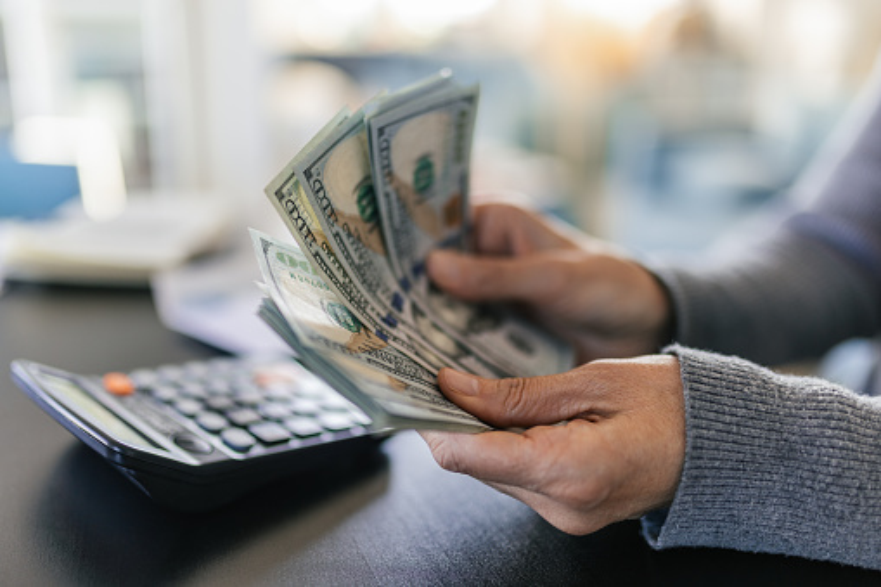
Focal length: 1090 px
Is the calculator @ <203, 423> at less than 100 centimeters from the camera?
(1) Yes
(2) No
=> (1)
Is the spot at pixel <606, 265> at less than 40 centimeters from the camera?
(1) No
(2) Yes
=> (1)
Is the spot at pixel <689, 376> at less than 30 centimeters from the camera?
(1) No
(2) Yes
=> (1)
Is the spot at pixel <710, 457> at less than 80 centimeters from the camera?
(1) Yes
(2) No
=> (1)
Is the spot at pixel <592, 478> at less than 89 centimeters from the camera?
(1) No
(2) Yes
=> (2)
